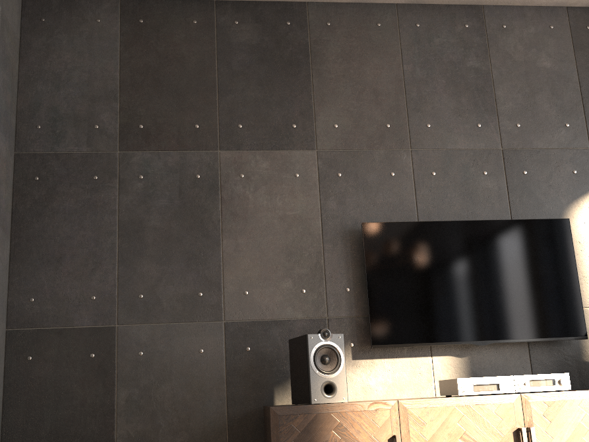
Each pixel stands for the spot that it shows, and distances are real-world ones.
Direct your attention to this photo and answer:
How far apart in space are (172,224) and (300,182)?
79 centimetres

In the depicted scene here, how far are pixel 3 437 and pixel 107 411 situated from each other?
0.54m

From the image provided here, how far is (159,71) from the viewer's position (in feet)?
11.9

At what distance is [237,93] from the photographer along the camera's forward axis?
11.9 feet

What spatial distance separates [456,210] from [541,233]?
1.66 feet

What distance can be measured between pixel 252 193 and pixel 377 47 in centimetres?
128

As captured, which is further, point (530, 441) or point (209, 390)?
point (209, 390)

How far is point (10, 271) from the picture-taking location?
316 cm

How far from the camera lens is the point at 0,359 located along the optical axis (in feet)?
9.73

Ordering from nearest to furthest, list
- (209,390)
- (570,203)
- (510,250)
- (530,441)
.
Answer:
1. (530,441)
2. (209,390)
3. (510,250)
4. (570,203)

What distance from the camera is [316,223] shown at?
344 centimetres

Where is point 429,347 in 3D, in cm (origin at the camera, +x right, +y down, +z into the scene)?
(77, 72, 329)

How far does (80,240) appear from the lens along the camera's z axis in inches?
128

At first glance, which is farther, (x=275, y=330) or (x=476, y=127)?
(x=476, y=127)

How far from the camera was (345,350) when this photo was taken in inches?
127

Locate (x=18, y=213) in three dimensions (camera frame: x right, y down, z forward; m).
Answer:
(-1.55, -0.04, 3.26)

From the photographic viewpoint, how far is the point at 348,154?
141 inches

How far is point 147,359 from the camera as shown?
3.10 meters

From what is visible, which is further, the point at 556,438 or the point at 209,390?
the point at 209,390

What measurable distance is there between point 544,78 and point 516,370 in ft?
6.23

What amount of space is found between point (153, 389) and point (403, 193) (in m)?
1.84

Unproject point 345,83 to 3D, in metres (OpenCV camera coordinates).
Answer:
(0.32, -0.85, 3.73)

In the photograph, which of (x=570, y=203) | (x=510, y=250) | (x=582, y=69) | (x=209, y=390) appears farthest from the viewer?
(x=582, y=69)
